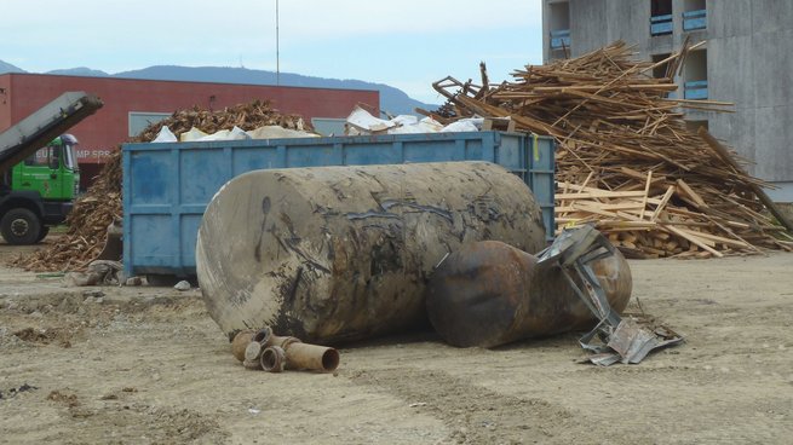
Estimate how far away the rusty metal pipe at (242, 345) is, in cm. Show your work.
Edges: (249, 330), (237, 360)
True span ≈ 25.7 cm
Apparent span = √((249 - 237)² + (360 - 330)²) = 32 px
Focal length ≈ 1170 px
Depth = focal length × true span / apparent span = 1170 × 25.7 / 32 = 939.7 cm
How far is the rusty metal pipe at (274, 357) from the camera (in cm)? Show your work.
Edges: (273, 345), (273, 372)
True span ≈ 20.5 cm
Apparent span = 372 - 345 = 27 px
Depth = focal length × true span / apparent span = 1170 × 20.5 / 27 = 888.3 cm
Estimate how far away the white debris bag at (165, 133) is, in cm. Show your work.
Edges: (151, 141), (177, 141)
True span ≈ 37.5 cm
Apparent span = 177 - 151 = 26 px
Depth = focal length × true span / apparent span = 1170 × 37.5 / 26 = 1687.5 cm
